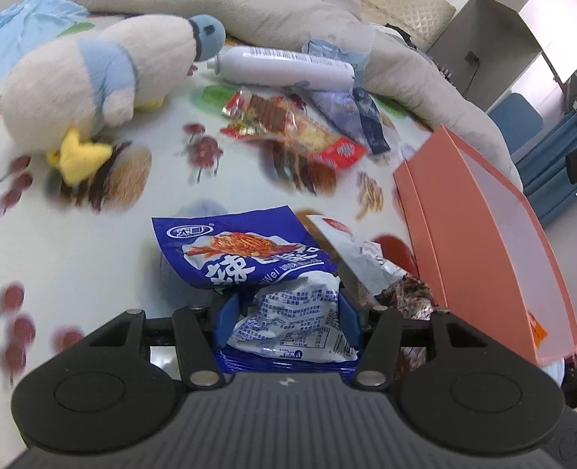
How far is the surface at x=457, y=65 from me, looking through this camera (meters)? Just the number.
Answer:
1.55
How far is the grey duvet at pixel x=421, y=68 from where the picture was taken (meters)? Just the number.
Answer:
0.58
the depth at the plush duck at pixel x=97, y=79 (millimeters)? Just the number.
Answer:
156
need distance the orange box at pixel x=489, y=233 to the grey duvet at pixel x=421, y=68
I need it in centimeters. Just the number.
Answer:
57
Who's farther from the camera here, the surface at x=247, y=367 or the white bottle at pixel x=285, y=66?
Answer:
white bottle at pixel x=285, y=66
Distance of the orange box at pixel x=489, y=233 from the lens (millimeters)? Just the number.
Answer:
235
